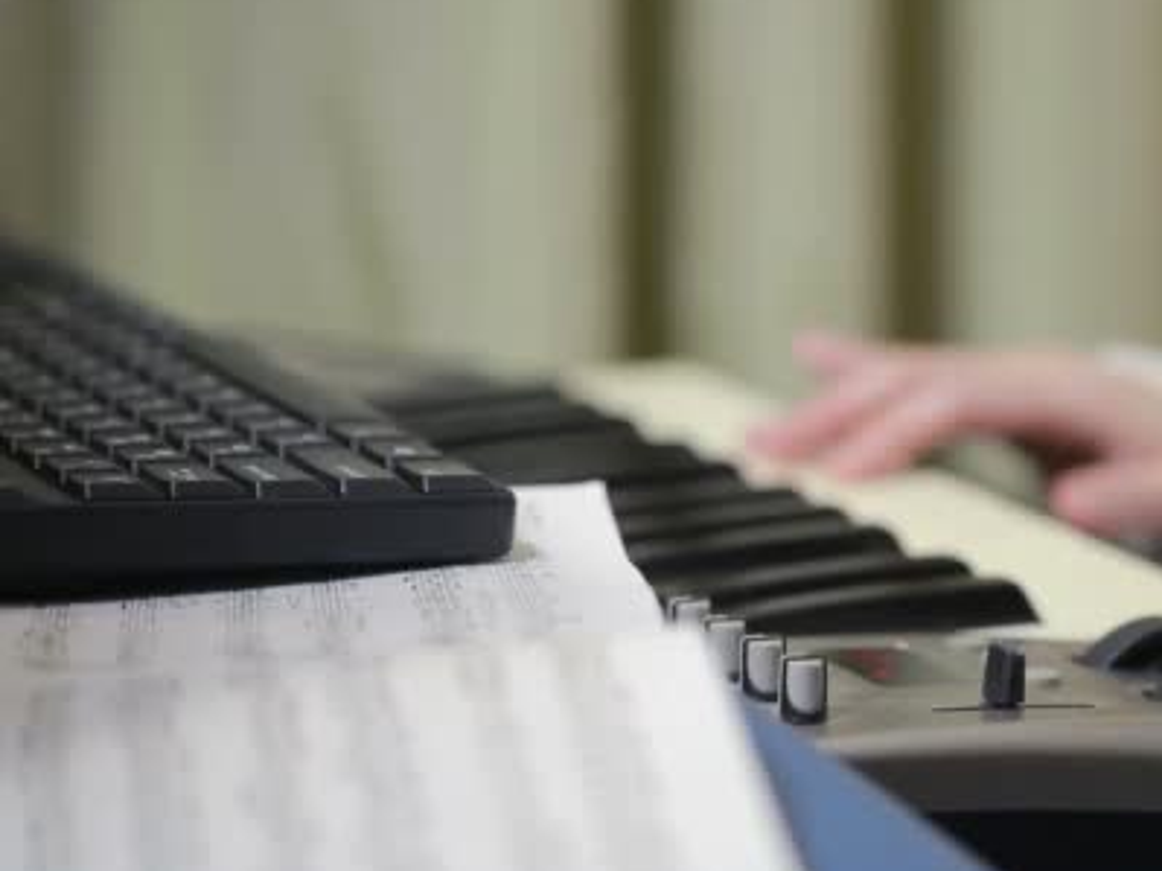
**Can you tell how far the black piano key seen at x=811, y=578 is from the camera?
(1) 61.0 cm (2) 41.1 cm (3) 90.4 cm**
3

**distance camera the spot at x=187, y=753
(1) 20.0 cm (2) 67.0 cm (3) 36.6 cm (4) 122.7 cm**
2

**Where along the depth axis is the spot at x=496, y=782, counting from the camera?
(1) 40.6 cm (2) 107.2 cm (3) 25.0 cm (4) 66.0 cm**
4

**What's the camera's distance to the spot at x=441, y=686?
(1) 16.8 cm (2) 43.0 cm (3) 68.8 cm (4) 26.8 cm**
3

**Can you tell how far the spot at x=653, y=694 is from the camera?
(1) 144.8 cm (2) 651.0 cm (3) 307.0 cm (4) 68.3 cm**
4

